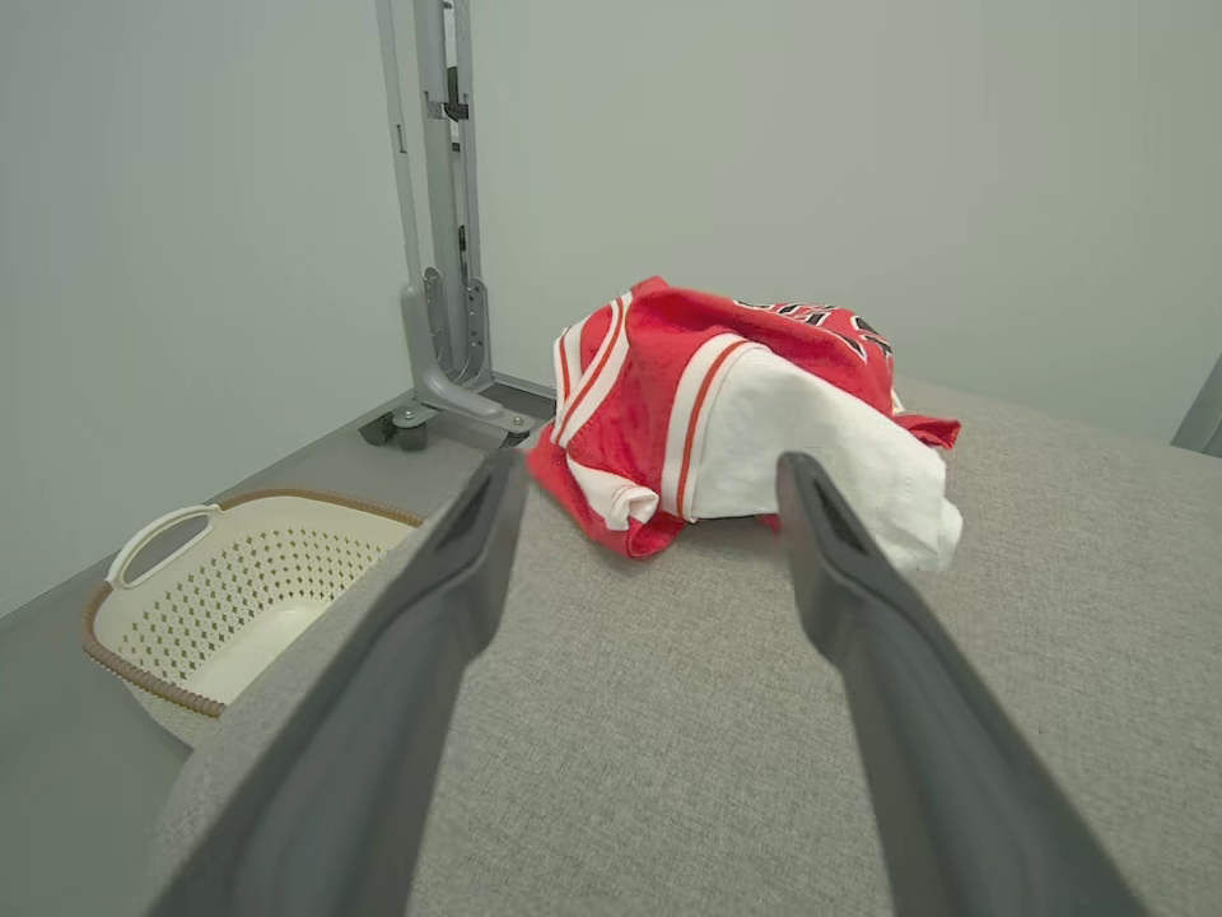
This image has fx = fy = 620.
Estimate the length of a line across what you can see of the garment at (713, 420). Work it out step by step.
Real size ≈ 21.0 cm
Endpoints: (558, 413), (958, 431)
Size in the image = √((958 - 558)² + (431 - 413)²) = 400 px
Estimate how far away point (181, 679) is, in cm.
59.0
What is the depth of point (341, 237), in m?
0.794
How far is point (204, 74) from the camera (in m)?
0.595
